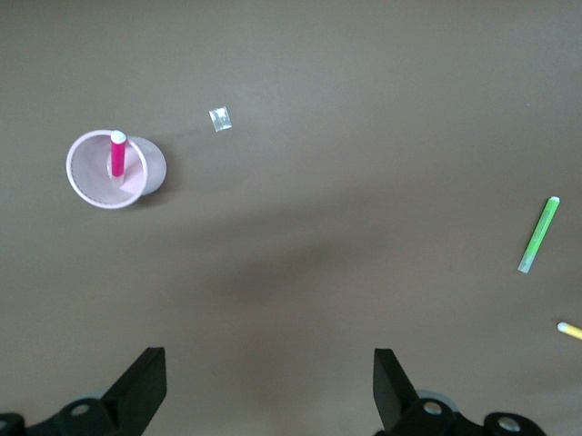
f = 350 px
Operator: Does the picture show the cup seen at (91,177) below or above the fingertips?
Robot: In the picture, the cup seen at (91,177) is above the fingertips.
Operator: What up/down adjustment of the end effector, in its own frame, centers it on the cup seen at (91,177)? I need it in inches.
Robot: Shift 3.7in up.
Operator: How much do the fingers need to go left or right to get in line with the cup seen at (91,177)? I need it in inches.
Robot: My estimate is 9.7in left.
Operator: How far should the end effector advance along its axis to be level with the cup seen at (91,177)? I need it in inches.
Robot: Approximately 11.3in.
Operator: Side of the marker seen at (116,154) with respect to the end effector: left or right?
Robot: For the marker seen at (116,154), it's left.
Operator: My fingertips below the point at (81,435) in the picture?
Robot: No.
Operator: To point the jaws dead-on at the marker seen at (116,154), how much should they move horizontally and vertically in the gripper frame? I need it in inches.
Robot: The gripper should go 7.8in left and 4.7in up.
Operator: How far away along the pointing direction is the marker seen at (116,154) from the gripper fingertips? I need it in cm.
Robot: The marker seen at (116,154) is 25.6cm ahead.
